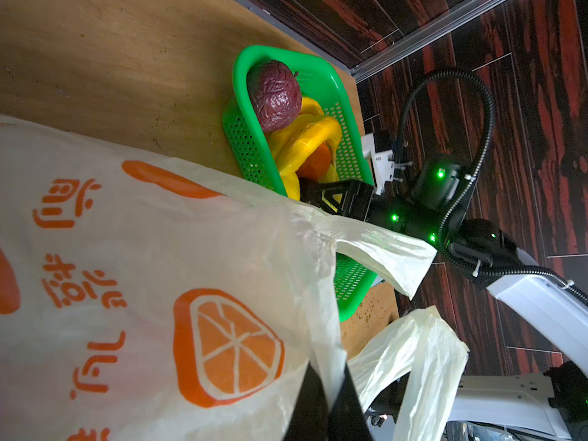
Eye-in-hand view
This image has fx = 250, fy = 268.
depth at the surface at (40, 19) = 26 centimetres
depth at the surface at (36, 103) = 25 centimetres
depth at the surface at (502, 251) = 28 centimetres
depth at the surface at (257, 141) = 29 centimetres
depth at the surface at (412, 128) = 67 centimetres
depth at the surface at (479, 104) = 56 centimetres
